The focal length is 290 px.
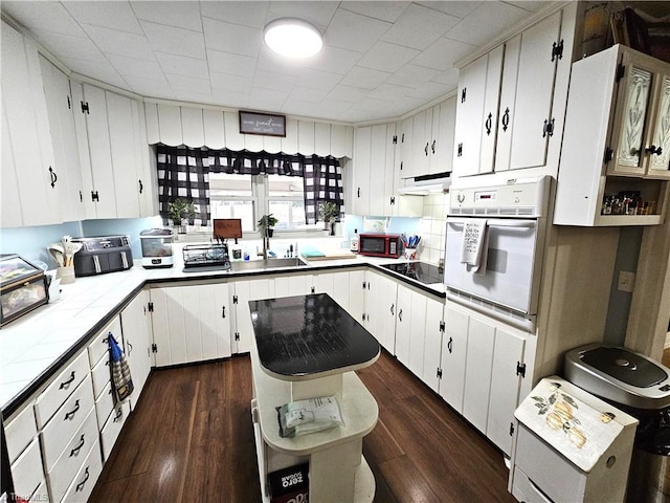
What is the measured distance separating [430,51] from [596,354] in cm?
201

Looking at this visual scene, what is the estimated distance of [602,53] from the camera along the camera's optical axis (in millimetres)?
1222

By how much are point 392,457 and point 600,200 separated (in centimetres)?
175

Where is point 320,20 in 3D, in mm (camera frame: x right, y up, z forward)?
(-75, 1229, 1545)

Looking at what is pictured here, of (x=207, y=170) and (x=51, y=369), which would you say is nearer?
(x=51, y=369)

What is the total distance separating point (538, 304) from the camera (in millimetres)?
1490

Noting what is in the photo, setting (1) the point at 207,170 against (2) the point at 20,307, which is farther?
(1) the point at 207,170

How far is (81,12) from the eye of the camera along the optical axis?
1.49 m

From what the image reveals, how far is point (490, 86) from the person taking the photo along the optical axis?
1733 mm

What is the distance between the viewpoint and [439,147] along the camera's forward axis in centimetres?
260

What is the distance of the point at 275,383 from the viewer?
1562mm

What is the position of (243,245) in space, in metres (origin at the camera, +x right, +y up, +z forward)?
(-1.03, 0.06, 3.26)

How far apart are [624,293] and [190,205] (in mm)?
3555

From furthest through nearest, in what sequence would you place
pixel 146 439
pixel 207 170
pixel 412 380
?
pixel 207 170, pixel 412 380, pixel 146 439

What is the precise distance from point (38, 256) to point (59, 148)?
0.78 metres

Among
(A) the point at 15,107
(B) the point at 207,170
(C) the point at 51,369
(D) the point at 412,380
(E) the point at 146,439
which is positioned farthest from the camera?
(B) the point at 207,170

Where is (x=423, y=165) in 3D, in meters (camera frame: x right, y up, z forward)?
(0.86, 0.84, 2.82)

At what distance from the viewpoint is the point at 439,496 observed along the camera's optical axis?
1.53 m

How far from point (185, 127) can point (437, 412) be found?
334 centimetres

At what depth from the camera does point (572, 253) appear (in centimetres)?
152

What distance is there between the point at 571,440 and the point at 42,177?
3079 mm

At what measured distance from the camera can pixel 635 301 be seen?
1.58 m

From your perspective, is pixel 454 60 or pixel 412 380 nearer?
pixel 454 60
